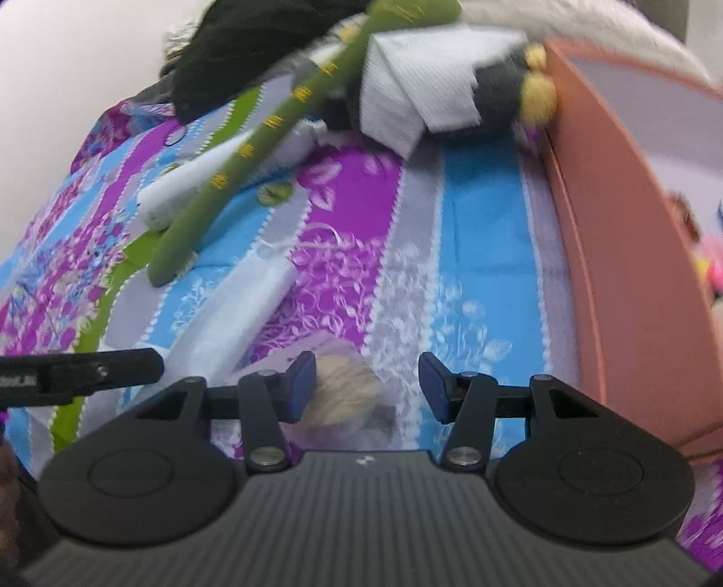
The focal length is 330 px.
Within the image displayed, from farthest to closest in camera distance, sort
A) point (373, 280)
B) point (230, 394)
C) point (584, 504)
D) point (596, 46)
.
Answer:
point (596, 46) > point (373, 280) > point (230, 394) > point (584, 504)

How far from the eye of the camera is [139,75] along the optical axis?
1.190 m

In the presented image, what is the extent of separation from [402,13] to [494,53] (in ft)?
0.365

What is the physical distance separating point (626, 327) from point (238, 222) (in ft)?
1.053

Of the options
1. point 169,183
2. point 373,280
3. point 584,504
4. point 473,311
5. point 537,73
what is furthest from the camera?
point 169,183

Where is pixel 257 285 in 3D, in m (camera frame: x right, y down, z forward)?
(-0.074, 0.005, 0.218)

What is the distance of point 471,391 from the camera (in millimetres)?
83

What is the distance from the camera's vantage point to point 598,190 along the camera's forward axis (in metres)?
0.160

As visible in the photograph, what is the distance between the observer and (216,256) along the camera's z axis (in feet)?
0.944

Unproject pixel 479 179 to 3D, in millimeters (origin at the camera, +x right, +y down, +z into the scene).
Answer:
(103, -90, 289)

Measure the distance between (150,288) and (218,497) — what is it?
312 mm

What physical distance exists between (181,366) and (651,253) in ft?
0.851

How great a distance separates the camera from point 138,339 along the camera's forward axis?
242 millimetres

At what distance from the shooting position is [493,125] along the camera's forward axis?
25.0cm

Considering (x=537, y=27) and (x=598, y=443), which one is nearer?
(x=598, y=443)

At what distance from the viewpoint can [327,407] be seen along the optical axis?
0.120 metres

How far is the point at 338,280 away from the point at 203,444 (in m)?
0.194

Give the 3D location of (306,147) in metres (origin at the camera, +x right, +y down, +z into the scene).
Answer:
(-0.064, -0.137, 0.332)

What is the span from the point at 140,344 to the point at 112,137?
28.84 inches

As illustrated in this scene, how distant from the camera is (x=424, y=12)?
25.9 centimetres

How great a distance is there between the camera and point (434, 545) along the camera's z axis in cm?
3.7

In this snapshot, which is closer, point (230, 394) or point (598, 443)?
point (598, 443)

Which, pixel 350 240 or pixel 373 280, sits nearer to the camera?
pixel 373 280
